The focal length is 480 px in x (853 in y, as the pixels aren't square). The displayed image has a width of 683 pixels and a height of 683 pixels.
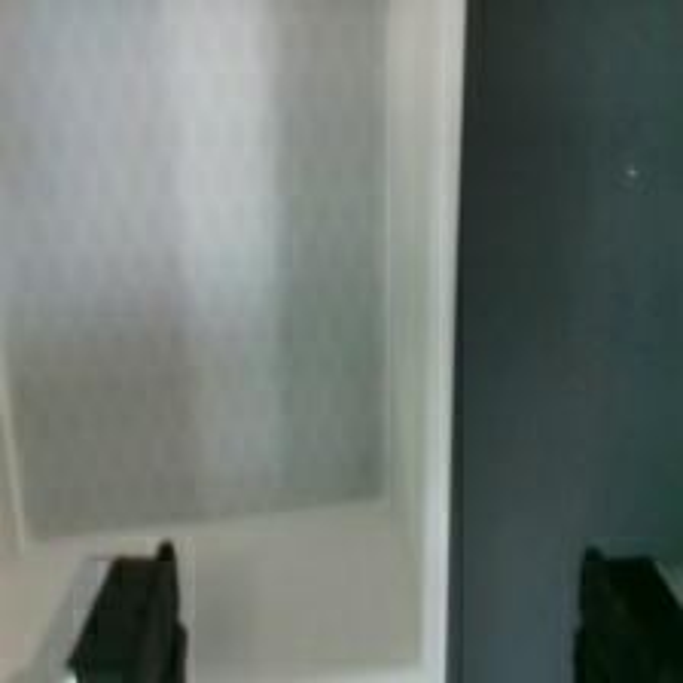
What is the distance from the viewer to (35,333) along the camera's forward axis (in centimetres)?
12.0

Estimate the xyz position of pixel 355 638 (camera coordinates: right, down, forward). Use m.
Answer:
(0.002, 0.037, 0.105)

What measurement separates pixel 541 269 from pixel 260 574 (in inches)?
3.42

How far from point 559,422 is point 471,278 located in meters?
0.037

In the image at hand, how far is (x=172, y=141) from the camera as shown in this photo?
11.6cm

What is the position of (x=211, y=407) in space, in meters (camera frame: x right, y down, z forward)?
(-0.036, 0.011, 0.128)

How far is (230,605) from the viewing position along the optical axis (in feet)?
0.377

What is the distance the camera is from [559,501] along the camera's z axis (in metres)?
0.144

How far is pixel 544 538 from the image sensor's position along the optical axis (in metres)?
0.145

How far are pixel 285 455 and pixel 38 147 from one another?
7.3 cm

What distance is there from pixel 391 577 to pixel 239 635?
0.120ft

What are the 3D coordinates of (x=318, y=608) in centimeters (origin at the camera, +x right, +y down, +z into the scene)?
(-0.6, 3.6, 11.2)

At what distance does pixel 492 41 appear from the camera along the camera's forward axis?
12.0 cm

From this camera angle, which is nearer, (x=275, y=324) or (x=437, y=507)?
(x=437, y=507)

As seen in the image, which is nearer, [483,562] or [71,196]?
[71,196]

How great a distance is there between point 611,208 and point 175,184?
0.114m

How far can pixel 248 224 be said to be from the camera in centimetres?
12.1

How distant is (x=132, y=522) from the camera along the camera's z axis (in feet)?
0.430

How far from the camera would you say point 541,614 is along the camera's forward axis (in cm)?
15.0

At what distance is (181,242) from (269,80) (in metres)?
0.032

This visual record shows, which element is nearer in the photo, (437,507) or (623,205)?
(437,507)
